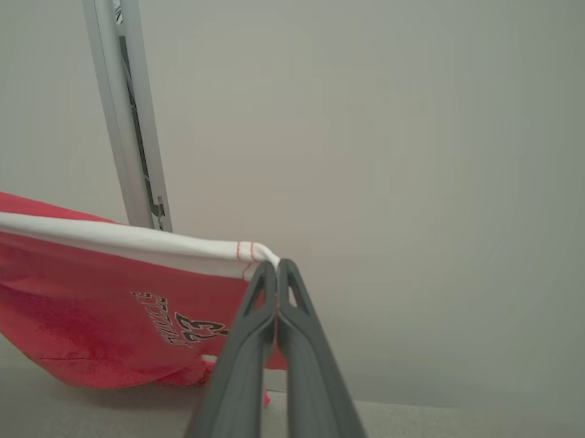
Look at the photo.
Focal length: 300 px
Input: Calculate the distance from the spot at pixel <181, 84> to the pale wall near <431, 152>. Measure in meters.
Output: Roughly 0.317 m in a straight line.
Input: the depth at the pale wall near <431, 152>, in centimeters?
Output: 38.0 cm or so.
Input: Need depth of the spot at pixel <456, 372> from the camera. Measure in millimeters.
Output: Roughly 494 mm from the viewpoint.
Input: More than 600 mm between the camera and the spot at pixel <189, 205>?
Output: No.
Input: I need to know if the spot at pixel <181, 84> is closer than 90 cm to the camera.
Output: Yes.
